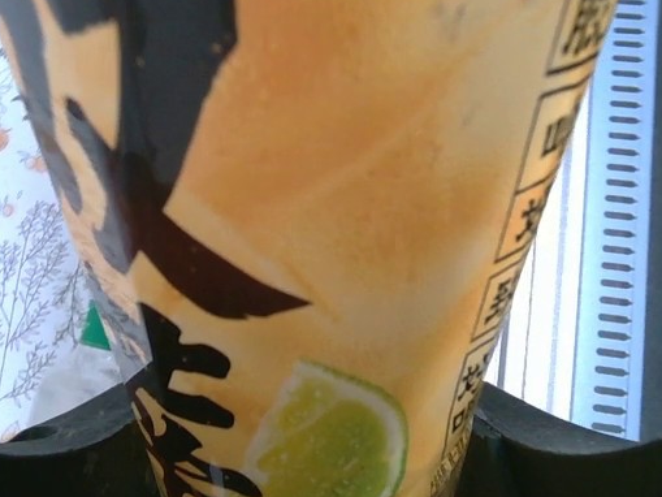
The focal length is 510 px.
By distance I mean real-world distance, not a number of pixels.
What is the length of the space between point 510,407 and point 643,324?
0.938 ft

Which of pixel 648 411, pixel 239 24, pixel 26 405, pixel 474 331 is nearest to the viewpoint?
pixel 239 24

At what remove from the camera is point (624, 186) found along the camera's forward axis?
34.2 centimetres

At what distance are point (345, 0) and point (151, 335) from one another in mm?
41

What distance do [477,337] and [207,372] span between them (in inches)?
1.31

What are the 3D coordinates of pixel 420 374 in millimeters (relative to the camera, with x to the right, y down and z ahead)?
(11, 15, 61)

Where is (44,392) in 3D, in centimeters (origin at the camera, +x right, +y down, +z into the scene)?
(-19.6, 9.8, 33.3)

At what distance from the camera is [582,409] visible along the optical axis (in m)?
0.313

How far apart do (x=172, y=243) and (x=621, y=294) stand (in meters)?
0.341

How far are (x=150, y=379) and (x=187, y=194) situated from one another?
0.094 ft

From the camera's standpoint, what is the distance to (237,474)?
6.8 cm

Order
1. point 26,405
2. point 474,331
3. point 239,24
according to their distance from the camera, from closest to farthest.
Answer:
point 239,24 → point 474,331 → point 26,405

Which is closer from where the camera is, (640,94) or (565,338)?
(565,338)

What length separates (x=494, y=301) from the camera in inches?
2.42

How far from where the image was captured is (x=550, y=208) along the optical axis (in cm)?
34.1

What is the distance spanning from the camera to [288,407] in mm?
61

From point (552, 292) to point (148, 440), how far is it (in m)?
0.306

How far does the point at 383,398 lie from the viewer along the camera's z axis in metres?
0.062

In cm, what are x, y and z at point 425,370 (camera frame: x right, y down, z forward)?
(1.1, 1.5, 6.1)

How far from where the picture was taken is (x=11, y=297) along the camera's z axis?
0.350m

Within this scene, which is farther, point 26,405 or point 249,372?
point 26,405

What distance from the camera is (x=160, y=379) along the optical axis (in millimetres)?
63

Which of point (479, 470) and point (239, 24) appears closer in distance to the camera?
point (239, 24)
